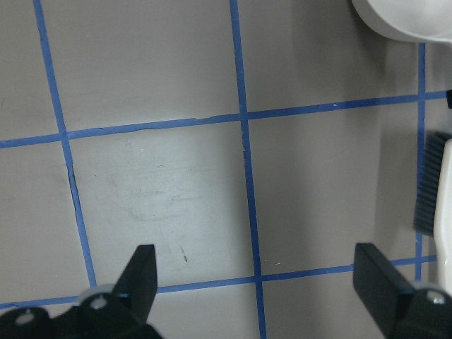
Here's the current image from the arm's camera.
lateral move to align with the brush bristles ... right by 25.6 centimeters
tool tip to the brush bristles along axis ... 30.8 centimeters
